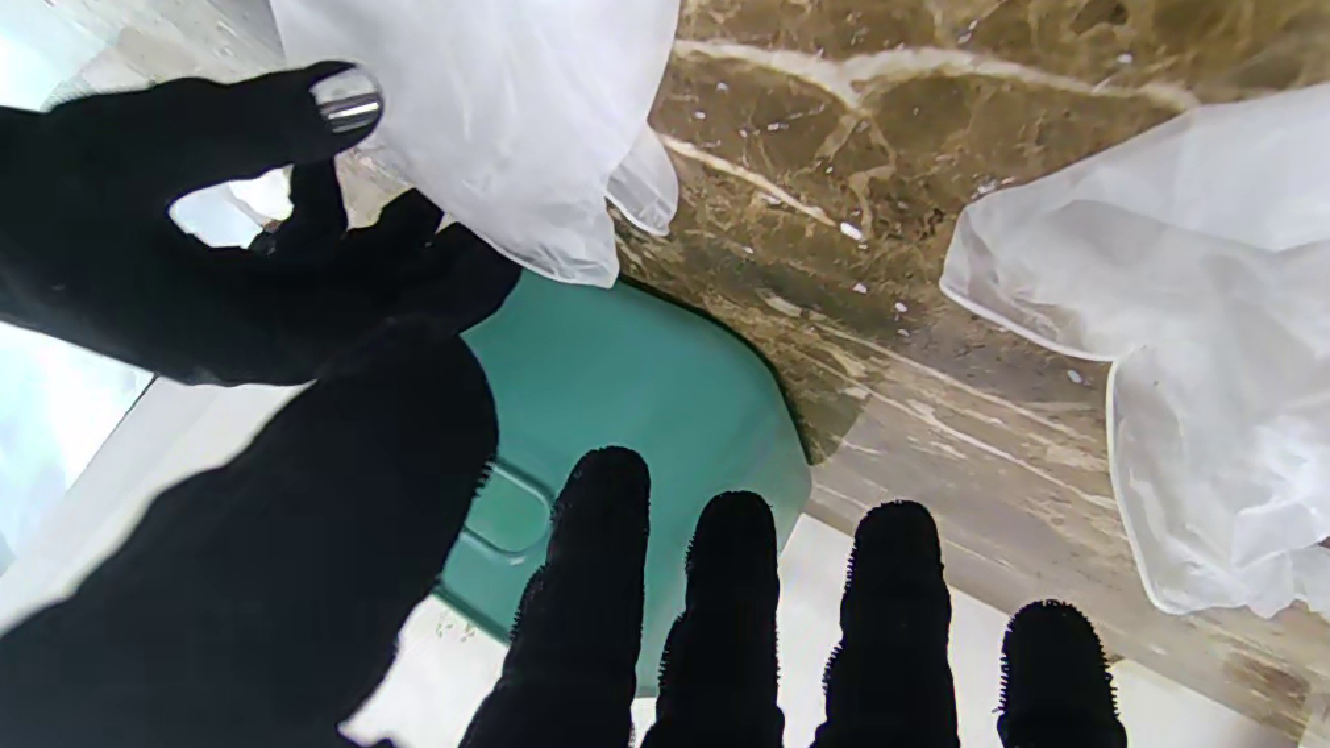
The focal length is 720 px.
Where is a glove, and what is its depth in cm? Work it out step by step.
Position in the image: (62, 256)
Endpoints: (178, 80), (215, 382)
Size in the image = sqrt((215 - 178)**2 + (382 - 80)**2) = 304 px
True size ~ 8.1 cm
Distance from the camera = focal length * true size / size in the image = 720 * 8.1 / 304 = 19.2 cm
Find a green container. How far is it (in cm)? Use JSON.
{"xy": [618, 372], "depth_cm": 28.7}
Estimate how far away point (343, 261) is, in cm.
23.2
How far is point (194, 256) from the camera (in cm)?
19.7
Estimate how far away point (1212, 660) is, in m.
0.346
